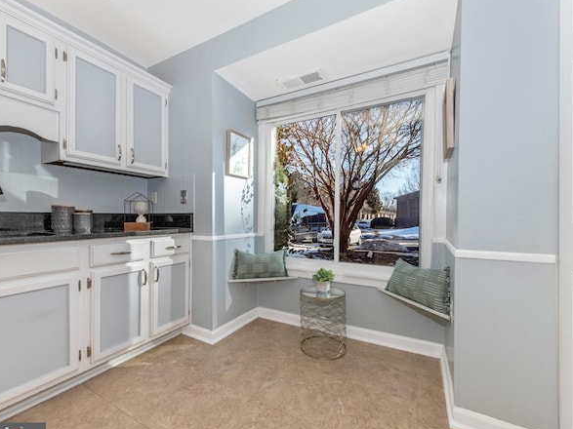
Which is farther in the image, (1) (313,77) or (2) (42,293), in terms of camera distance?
(1) (313,77)

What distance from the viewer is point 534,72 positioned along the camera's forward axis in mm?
1258

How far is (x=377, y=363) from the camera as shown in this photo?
1.99 meters

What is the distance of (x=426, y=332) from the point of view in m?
2.10

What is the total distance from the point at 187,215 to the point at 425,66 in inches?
89.6

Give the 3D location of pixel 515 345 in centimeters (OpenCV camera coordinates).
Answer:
(107, 61, 129)

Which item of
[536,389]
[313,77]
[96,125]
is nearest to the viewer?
[536,389]

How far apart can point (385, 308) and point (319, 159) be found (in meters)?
1.45

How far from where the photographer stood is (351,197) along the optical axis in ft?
8.14

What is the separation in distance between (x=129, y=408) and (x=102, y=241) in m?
0.98

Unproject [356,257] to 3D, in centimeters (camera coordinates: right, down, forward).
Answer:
(64, 39, 249)

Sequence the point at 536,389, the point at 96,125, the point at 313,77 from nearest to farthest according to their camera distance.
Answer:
the point at 536,389 → the point at 96,125 → the point at 313,77

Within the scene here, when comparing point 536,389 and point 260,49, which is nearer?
point 536,389

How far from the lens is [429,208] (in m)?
2.14

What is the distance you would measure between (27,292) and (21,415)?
65 cm

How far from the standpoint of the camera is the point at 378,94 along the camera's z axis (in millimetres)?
2274

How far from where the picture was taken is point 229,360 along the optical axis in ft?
6.55

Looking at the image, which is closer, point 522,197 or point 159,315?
point 522,197

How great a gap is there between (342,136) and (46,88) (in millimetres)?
2203

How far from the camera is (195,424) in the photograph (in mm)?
1378

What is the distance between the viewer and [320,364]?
1.96 meters

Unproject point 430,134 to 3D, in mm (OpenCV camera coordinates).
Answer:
(1116, -623, 2125)

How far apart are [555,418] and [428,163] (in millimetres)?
1587
